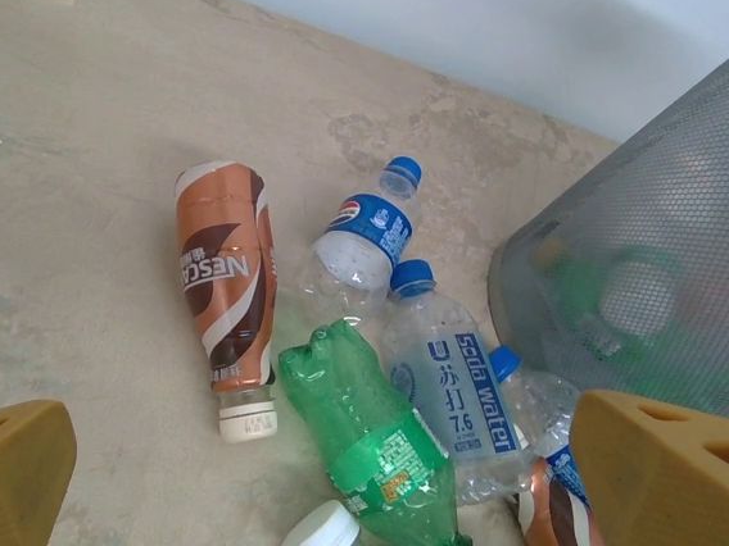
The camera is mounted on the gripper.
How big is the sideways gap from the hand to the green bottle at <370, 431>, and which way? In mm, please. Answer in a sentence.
It comes to 29 millimetres right.
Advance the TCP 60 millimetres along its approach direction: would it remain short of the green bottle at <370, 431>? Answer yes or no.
yes
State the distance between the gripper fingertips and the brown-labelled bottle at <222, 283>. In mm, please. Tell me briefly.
196 millimetres away.
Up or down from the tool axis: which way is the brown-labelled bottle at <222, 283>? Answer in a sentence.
It's down.
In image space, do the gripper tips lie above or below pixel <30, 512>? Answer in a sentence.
The gripper tips appear above pixel <30, 512> in the picture.
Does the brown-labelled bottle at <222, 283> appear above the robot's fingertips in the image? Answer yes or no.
Yes.
